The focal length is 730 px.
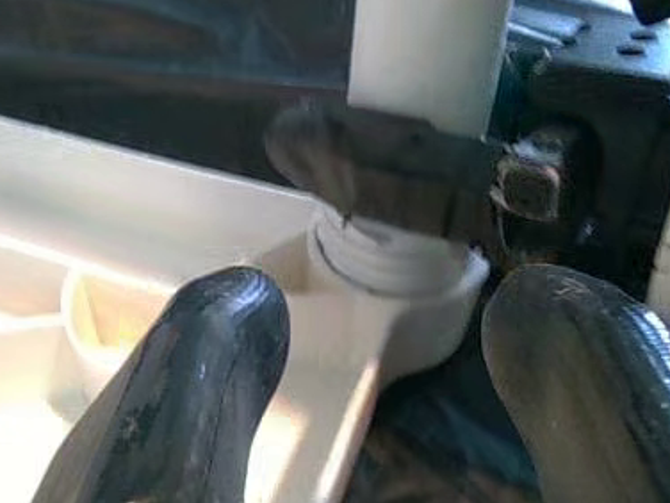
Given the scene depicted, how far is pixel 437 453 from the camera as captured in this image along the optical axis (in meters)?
0.20

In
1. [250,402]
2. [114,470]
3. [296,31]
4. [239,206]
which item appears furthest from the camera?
[296,31]

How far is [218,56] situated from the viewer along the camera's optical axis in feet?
1.08

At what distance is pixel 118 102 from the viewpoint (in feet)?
0.95

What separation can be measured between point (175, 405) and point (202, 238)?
6.57 inches

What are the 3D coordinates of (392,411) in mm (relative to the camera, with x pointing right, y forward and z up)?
(17, 207, -46)

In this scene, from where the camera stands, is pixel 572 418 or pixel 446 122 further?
pixel 446 122

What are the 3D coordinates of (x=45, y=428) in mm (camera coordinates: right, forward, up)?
(-76, 187, -47)

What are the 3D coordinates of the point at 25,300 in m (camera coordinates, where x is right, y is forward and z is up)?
(-0.090, 0.207, -0.014)

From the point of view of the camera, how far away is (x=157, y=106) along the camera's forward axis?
0.29 meters

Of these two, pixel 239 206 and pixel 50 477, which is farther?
pixel 239 206

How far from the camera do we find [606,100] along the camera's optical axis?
0.477ft

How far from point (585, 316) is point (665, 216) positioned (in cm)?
7.3

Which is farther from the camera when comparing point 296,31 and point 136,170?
point 296,31

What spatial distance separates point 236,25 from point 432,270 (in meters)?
0.21

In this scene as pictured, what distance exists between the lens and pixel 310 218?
21.4 centimetres

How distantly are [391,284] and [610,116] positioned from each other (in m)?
0.07

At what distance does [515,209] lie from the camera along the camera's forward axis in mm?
145

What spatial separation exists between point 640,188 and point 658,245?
0.01m

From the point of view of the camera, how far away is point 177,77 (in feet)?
1.02

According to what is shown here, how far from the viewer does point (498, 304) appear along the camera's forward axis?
0.10m

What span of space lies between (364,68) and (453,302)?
7.1 cm

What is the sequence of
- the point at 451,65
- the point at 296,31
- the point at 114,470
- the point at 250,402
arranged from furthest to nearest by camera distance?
the point at 296,31 > the point at 451,65 > the point at 250,402 > the point at 114,470
